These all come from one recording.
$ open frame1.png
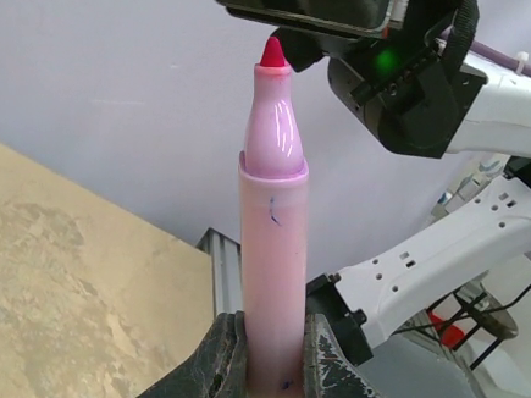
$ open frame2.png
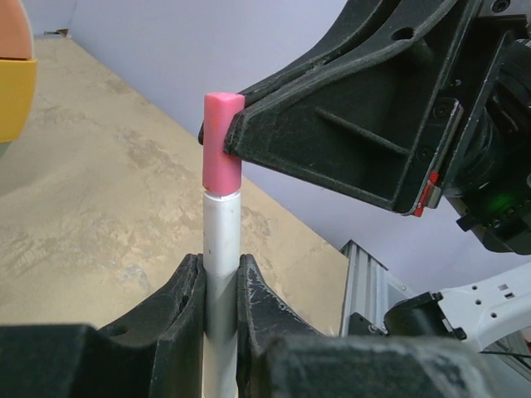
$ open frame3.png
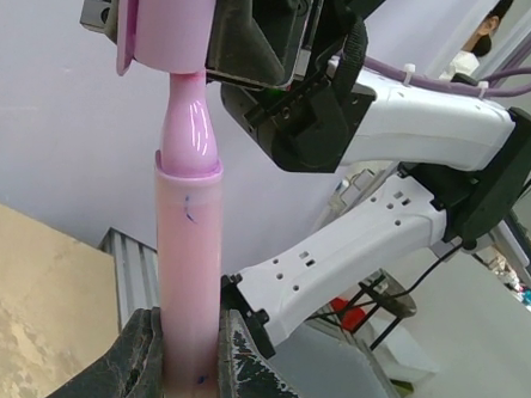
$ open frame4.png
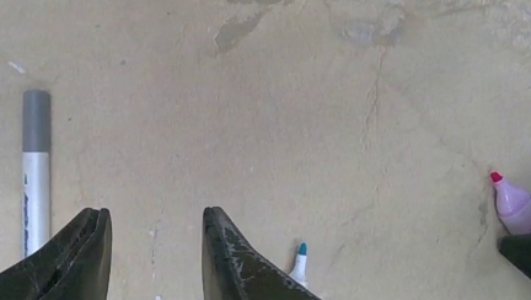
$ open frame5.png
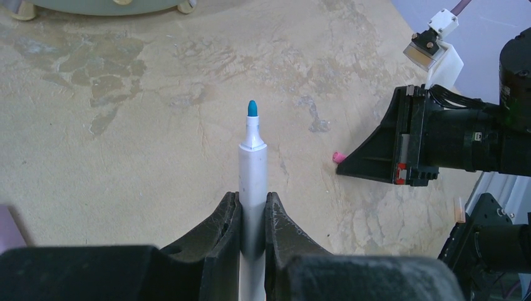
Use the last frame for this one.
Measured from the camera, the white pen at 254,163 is 11.5 cm away.
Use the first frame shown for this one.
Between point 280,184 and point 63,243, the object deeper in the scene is point 63,243.
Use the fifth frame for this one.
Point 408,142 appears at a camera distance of 25.6 cm.
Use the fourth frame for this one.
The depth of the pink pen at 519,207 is 34.1 cm.
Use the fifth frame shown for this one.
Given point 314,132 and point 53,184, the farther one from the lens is point 314,132.
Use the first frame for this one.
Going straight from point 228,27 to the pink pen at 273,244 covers 54.7 cm.
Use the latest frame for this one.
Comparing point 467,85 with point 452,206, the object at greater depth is point 467,85.
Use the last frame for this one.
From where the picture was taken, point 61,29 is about 25.8 cm away.
